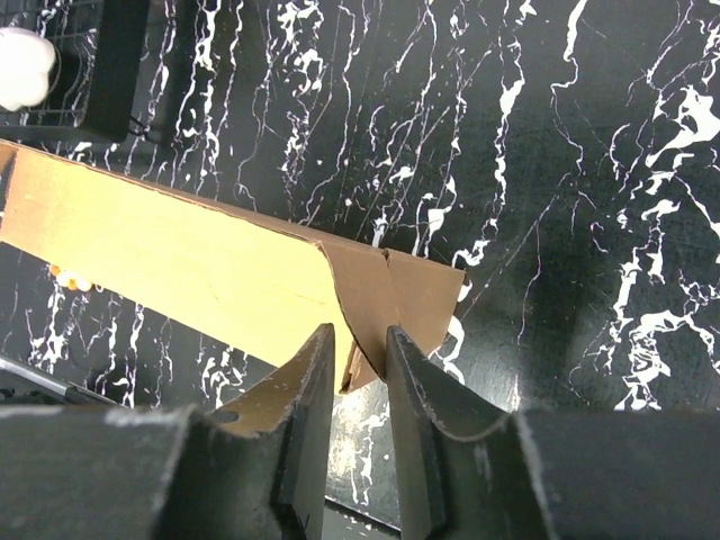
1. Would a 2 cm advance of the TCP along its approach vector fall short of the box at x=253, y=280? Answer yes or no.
yes
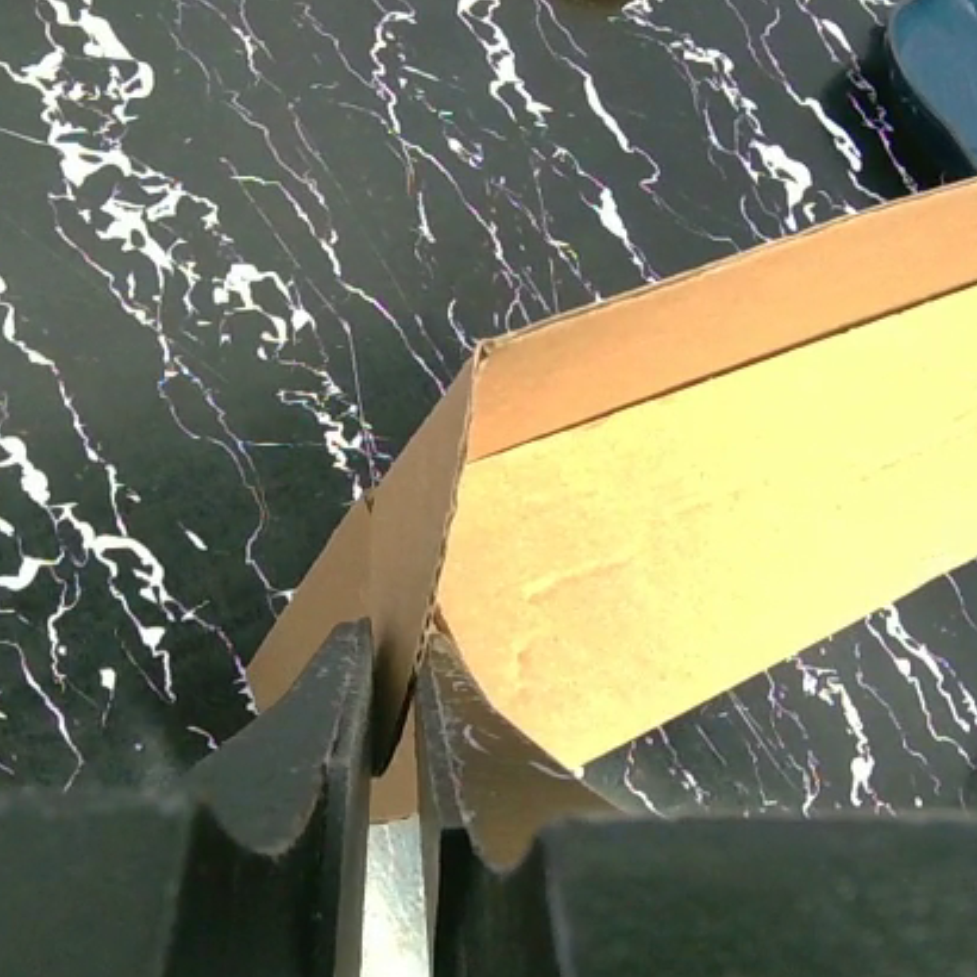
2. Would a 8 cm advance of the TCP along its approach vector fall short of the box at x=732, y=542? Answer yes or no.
no
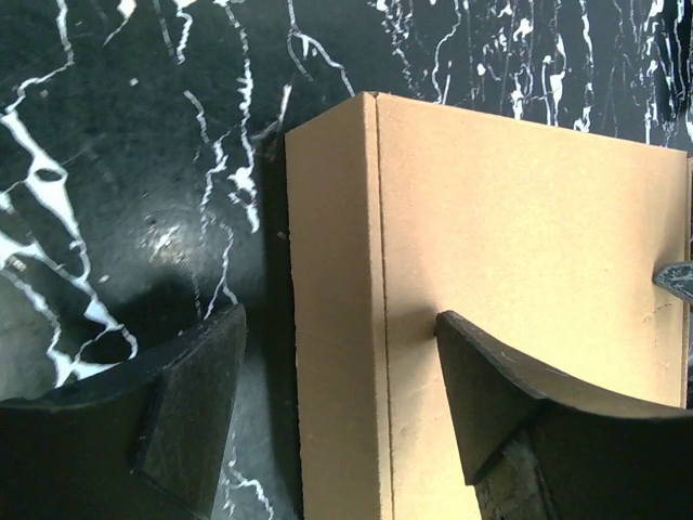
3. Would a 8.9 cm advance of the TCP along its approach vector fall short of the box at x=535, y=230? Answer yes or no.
no
